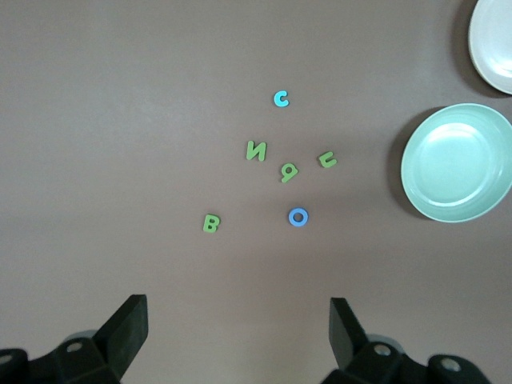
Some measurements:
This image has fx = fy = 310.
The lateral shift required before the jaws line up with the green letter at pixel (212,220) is 7.2 cm to the left.
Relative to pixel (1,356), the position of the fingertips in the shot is higher.
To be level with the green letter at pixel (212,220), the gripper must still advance 38.3 cm.
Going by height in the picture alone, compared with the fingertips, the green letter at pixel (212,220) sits higher.
